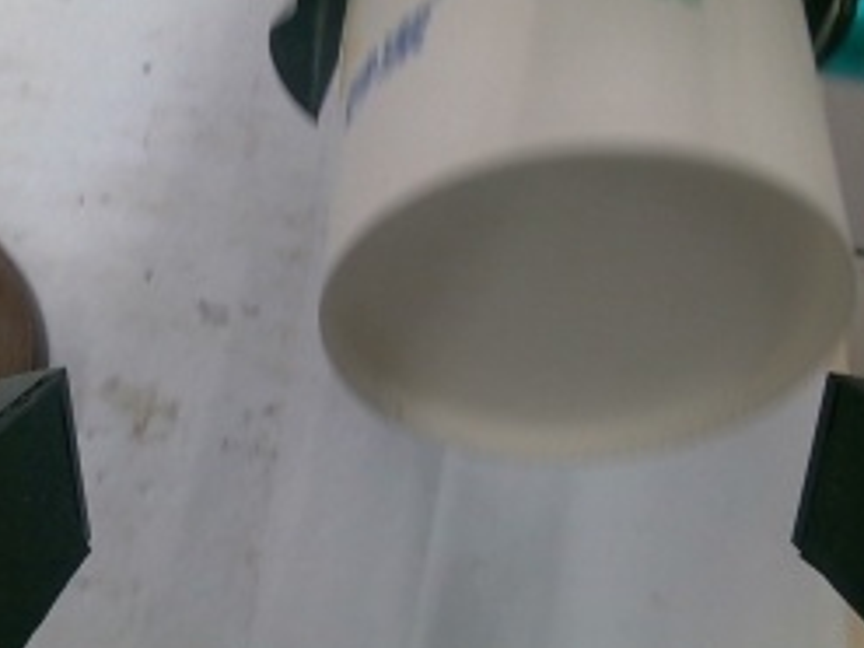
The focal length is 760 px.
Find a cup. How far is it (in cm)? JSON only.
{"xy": [589, 288], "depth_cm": 7.7}
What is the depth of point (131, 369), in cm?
19.3
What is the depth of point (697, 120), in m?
0.060
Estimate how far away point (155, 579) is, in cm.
17.6
